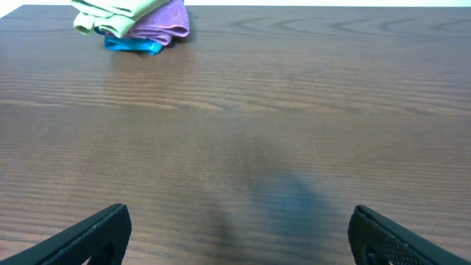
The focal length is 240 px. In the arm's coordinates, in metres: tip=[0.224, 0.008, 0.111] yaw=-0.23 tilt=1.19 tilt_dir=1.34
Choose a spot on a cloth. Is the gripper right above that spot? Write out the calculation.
Cloth: at (97, 15)
Spot straight below the gripper: below the picture
Error right in the picture ≈ -0.198 m
Error up in the picture ≈ 0.307 m
Picture right, in the arm's axes = (cos(yaw), sin(yaw)) = (cos(-0.23), sin(-0.23)) = (0.974, -0.228)
Picture up, in the arm's axes = (-sin(yaw), cos(yaw)) = (0.228, 0.974)
Move = error right · picture right + error up · picture up = -0.198 · (0.974, -0.228) + 0.307 · (0.228, 0.974) = (-0.123, 0.344) m
New position = tip + move = (0.224, 0.008) + (-0.123, 0.344) = (0.101, 0.352) m
Distance to move = √((-0.123)² + 0.344²) = 0.365 m
Lined up (within 0.02 m)? 0.365 ≥ 0.02, so no
